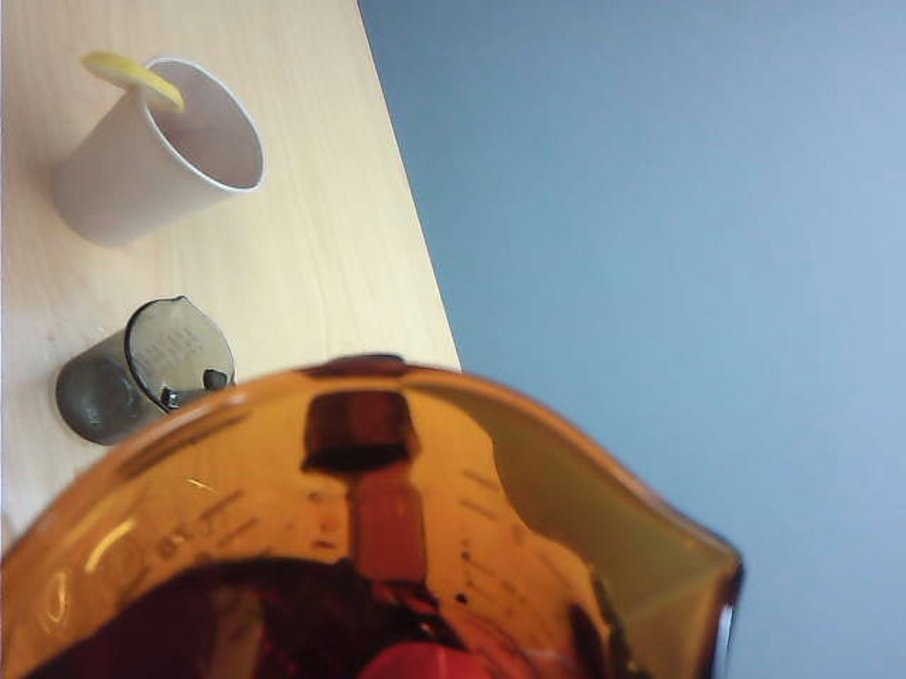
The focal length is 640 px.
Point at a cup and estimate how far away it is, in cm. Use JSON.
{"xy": [152, 166], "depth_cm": 30.8}
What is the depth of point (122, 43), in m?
0.43
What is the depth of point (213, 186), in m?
0.32
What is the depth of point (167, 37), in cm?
47.6
